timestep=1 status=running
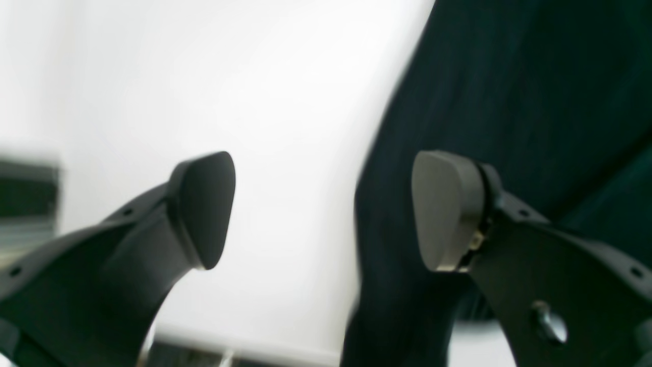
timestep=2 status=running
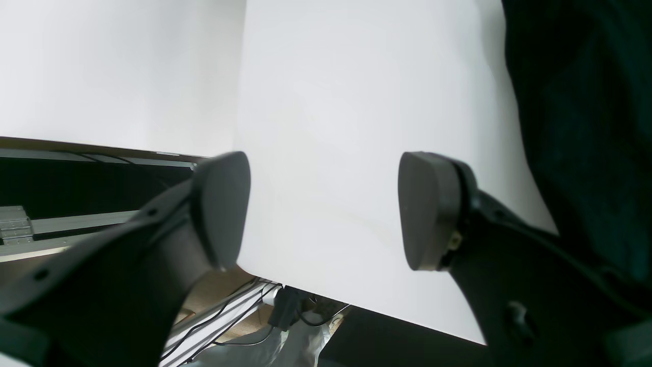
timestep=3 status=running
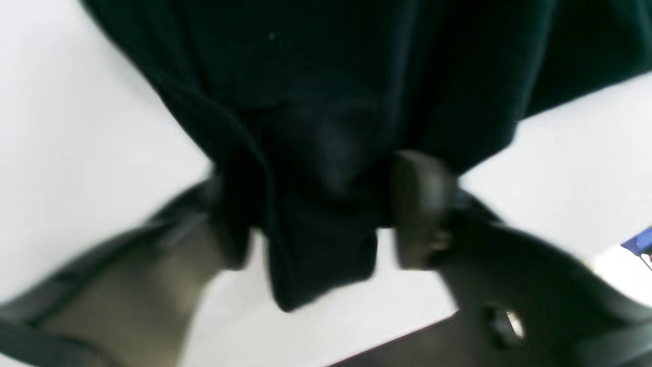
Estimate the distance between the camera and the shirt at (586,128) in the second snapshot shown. 193 mm
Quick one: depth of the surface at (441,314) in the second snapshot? 247 mm
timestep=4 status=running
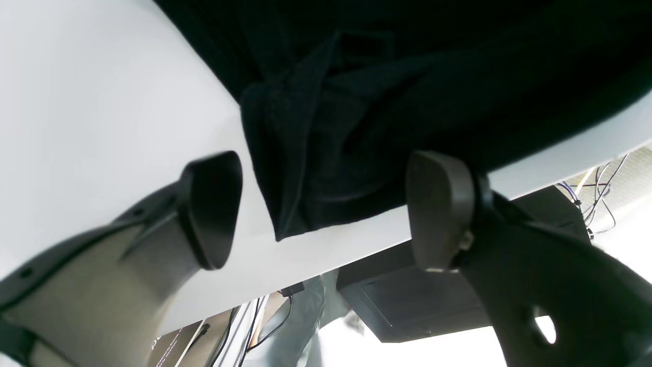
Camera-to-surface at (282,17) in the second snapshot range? 310 mm
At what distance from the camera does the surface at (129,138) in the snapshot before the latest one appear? 113 mm
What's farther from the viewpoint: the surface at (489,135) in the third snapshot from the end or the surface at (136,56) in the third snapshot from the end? The surface at (136,56) in the third snapshot from the end
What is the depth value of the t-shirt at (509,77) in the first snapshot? 229 mm
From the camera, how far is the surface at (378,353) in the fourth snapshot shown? 707 mm
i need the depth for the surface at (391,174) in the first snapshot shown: 237 mm
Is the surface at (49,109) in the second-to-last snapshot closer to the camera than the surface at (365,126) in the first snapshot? Yes
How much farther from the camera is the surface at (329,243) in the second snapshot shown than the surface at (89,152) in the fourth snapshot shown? 120 mm
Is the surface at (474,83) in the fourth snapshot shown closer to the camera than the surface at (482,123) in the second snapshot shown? Yes
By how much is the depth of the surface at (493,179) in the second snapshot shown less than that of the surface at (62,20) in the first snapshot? 57 mm
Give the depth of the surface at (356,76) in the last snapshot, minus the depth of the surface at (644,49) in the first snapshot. -117 mm
